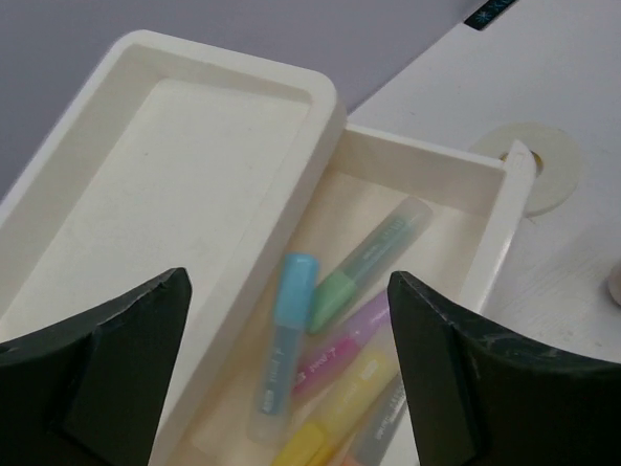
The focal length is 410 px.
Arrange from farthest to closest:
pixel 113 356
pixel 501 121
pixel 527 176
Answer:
1. pixel 501 121
2. pixel 527 176
3. pixel 113 356

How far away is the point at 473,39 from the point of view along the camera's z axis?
52.6 centimetres

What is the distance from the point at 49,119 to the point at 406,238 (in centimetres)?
32.6

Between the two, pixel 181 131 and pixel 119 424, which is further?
pixel 181 131

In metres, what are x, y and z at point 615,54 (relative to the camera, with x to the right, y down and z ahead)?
(0.331, -0.193, 0.448)

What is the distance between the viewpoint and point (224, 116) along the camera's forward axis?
0.926 ft

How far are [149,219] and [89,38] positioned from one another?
183mm

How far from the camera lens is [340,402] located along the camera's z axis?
0.250m

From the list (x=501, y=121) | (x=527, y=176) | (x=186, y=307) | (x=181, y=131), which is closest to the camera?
(x=186, y=307)

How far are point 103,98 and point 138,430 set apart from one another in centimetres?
27.8

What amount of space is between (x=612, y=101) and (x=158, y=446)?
0.514 meters

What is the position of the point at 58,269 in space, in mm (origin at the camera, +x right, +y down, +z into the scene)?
(-179, 26, 286)

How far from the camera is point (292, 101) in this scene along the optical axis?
0.260m

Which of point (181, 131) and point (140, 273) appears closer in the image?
point (140, 273)

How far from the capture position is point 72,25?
32.4 cm

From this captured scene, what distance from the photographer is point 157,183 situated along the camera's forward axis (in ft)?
0.925

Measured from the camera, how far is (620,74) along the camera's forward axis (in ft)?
1.435

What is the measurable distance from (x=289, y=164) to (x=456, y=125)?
325mm

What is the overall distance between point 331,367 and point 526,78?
1.370 ft

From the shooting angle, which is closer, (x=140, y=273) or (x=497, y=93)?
(x=140, y=273)

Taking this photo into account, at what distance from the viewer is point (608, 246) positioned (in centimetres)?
38.0

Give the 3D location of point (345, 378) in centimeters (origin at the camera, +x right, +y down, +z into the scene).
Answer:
(2.1, 9.0, 25.3)

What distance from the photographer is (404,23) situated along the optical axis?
20.28 inches
